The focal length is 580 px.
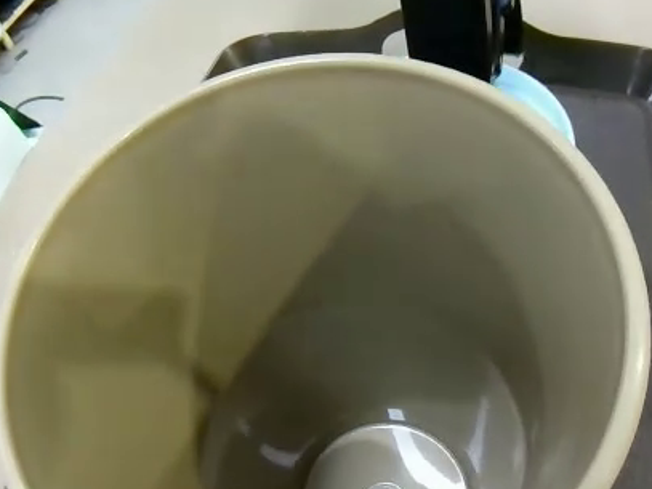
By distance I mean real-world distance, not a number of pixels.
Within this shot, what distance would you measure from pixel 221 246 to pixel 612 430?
0.092 m

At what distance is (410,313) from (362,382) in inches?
1.15

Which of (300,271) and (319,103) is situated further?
(300,271)

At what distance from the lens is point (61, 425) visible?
9.2 centimetres

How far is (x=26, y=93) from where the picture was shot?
222.5cm

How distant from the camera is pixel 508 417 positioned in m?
0.141

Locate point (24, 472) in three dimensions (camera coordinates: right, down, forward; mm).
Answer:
(-46, 33, 75)

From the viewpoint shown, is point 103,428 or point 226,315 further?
point 226,315

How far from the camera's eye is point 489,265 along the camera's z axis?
0.124m

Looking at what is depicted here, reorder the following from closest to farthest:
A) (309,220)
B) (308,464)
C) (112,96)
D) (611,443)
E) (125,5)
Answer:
1. (611,443)
2. (309,220)
3. (308,464)
4. (112,96)
5. (125,5)

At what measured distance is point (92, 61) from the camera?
7.302ft

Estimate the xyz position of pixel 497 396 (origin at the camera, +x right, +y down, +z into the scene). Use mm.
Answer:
(45, 40, 145)

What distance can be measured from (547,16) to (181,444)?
363 millimetres

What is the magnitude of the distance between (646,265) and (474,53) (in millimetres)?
134

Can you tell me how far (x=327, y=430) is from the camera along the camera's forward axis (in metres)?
0.169

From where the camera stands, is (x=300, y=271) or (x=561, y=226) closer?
(x=561, y=226)

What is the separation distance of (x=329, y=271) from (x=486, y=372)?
0.049 meters

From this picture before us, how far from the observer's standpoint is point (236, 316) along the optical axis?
14.0 cm

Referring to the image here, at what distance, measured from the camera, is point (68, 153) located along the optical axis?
1.270 ft

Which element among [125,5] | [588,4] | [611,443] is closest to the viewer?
[611,443]

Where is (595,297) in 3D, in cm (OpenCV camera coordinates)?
(4.4, 0.8, 8.9)

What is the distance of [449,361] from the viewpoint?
0.151 meters

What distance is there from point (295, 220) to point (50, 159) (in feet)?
1.063
